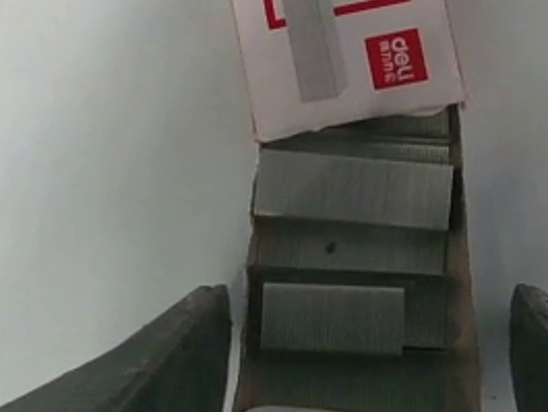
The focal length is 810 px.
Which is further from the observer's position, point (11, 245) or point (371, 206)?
point (11, 245)

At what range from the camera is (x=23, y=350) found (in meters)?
0.164

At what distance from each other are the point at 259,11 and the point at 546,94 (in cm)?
5.6

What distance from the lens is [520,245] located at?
148mm

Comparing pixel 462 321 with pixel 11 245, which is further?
pixel 11 245

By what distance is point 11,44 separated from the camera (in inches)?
6.73

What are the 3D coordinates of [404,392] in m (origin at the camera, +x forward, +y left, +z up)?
(0.140, -0.023, -0.032)

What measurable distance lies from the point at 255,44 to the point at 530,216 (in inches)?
2.37

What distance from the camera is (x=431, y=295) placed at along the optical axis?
5.64 inches

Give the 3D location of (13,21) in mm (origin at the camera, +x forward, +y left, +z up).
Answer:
(171, 52, 37)

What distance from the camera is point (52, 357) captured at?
0.532 feet

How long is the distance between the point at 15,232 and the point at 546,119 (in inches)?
4.16

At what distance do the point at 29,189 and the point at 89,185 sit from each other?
1.2 centimetres

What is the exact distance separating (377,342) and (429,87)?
0.046m

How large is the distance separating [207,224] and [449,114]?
0.166ft

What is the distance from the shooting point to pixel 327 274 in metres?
0.147

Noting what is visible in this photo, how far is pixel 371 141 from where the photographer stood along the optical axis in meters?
0.147

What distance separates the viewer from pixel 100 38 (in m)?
0.167

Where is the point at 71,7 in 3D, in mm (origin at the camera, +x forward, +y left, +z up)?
(169, 40, 40)

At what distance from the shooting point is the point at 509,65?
0.151 m
